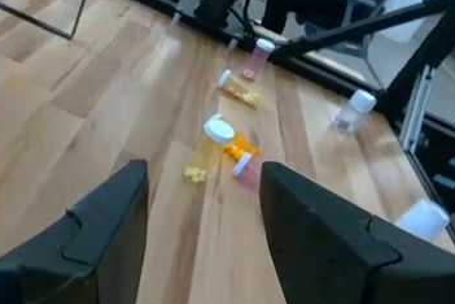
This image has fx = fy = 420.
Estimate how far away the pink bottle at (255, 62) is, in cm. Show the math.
True size ≈ 6.5 cm
Endpoints: (248, 78), (267, 40)
Apparent size = sqrt((267 - 248)^2 + (78 - 40)^2) = 42 px
Distance = focal length * true size / apparent size = 420 * 6.5 / 42 = 65.0 cm
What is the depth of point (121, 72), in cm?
51.2
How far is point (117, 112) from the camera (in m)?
0.439
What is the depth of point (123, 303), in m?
0.076
